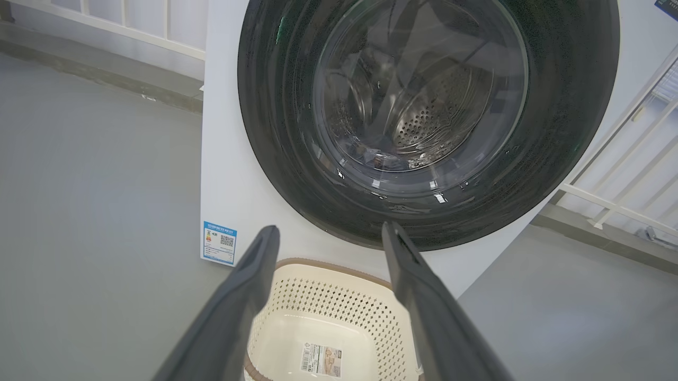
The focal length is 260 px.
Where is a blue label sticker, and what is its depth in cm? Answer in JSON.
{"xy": [217, 234], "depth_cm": 50.5}
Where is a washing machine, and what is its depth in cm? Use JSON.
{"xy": [410, 112], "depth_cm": 39.3}
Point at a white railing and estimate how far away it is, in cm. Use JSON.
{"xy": [81, 16], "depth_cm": 91.4}
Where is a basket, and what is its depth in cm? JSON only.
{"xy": [330, 334], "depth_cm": 52.3}
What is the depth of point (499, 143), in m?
0.378
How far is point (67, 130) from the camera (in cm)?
75.7
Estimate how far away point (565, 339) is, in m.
0.687
